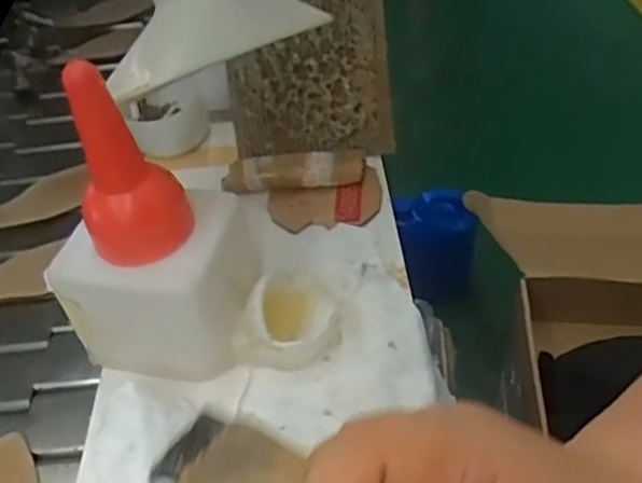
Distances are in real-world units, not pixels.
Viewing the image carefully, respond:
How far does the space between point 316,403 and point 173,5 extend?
298 millimetres

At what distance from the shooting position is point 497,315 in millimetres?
1301

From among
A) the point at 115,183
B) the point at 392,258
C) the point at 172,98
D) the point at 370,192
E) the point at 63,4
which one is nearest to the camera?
the point at 115,183

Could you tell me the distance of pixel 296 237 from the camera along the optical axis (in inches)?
23.55

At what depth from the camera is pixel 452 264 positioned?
1.28 m

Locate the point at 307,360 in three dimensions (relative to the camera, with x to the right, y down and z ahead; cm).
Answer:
(-1.0, 9.0, 48.1)

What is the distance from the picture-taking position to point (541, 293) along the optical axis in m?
0.78

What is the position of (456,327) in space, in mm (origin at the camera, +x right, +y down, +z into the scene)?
(260, 165, 1226)

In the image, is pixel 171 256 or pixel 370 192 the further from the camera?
pixel 370 192

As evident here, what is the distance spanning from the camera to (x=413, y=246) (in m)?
1.27

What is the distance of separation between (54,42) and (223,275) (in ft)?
2.28

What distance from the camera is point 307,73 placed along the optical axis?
2.118 ft

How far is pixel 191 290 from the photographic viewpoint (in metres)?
0.44

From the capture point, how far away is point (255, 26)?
433mm

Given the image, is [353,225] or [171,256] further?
[353,225]

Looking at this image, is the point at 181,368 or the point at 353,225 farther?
the point at 353,225

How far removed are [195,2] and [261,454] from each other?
1.073 feet

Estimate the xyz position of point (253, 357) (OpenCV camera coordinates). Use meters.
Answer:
(-0.053, 0.090, 0.498)

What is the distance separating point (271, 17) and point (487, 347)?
0.93 m

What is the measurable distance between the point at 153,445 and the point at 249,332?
10.8 cm

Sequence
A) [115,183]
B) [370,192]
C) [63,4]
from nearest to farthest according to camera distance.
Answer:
[115,183], [370,192], [63,4]

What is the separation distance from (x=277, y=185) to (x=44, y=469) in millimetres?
322

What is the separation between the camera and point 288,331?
50.0 cm
